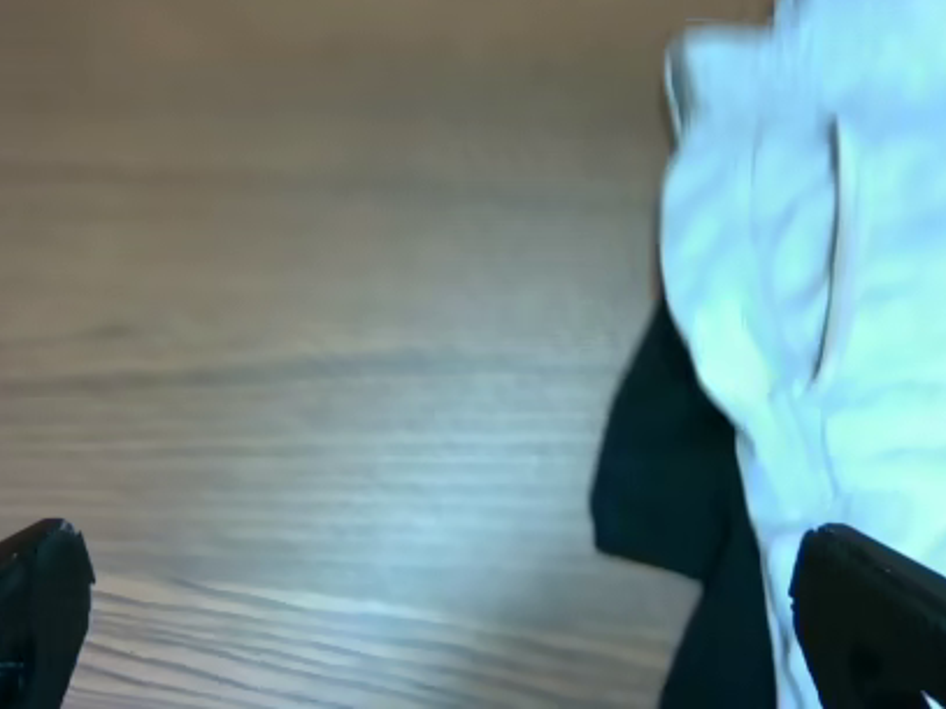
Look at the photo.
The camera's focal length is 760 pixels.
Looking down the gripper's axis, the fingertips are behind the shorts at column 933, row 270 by 22 cm.
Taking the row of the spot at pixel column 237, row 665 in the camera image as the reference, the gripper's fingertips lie above it.
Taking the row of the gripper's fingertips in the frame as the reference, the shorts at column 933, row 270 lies above it.
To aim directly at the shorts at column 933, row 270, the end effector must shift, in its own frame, down.
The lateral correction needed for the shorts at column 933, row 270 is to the right.
